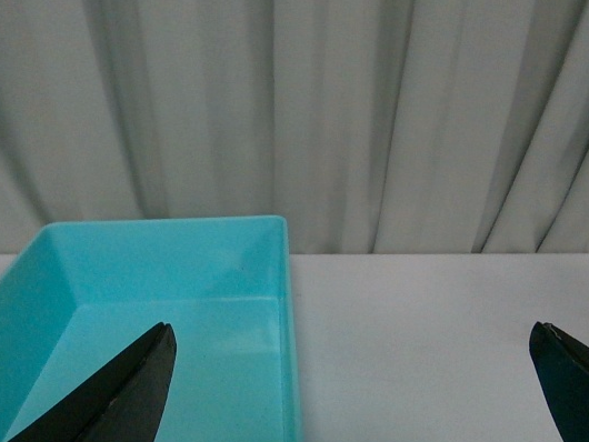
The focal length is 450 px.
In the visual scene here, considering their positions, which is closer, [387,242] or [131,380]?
[131,380]

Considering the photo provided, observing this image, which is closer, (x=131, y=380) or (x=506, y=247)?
(x=131, y=380)

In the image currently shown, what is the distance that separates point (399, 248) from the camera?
22.71 inches

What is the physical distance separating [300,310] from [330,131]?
0.197 m

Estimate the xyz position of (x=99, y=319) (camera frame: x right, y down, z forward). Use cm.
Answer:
(-20.6, 10.4, 47.0)

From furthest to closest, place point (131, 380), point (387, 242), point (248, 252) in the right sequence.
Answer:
point (387, 242) > point (248, 252) > point (131, 380)

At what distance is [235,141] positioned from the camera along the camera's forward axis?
480 mm

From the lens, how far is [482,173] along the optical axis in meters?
0.509

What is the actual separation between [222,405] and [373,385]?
13.6 centimetres

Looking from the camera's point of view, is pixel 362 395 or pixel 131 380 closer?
pixel 131 380

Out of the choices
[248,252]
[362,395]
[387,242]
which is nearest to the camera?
[362,395]

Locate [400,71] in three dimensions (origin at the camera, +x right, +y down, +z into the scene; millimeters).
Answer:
(108, -151, 449)

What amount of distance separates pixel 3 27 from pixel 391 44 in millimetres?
366

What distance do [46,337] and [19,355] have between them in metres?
0.042

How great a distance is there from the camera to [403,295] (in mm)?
509

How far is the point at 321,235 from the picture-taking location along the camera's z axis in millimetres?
563

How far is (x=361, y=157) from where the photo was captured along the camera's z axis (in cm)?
49.3

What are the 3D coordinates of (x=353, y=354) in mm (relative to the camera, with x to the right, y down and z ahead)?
(58, 131, 430)

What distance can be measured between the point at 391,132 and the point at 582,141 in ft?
0.723

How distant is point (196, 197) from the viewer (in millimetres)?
517

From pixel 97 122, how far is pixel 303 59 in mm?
219

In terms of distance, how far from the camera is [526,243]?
57.9 cm

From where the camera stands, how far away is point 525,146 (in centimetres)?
50.3
